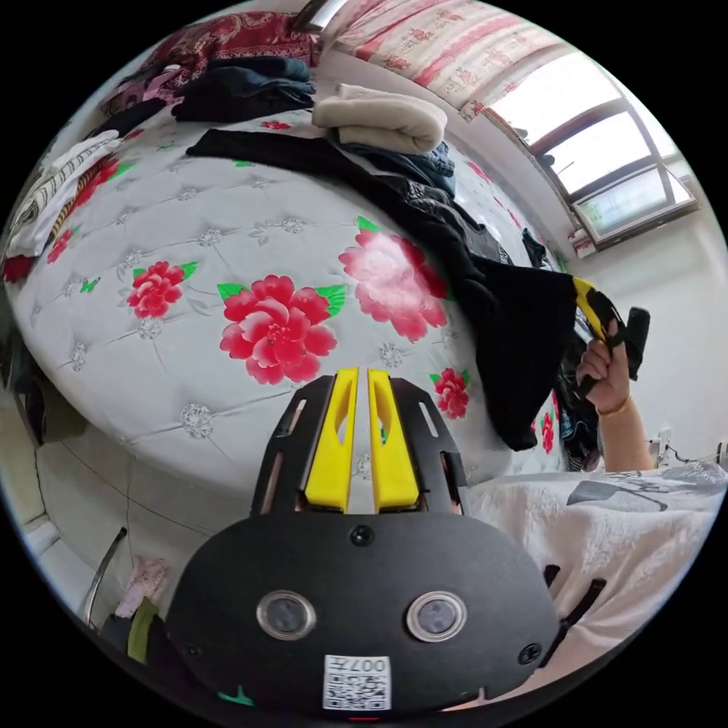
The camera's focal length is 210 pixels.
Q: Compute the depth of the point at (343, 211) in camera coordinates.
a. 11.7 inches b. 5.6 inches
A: a.
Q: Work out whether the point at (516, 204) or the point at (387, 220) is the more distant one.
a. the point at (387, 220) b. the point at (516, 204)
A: b.
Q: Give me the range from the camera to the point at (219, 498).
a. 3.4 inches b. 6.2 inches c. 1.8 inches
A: b.
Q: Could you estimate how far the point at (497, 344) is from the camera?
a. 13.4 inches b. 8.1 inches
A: a.
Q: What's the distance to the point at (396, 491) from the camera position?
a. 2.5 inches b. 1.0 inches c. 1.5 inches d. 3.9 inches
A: a.
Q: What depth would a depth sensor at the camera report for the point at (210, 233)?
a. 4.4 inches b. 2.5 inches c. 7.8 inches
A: c.
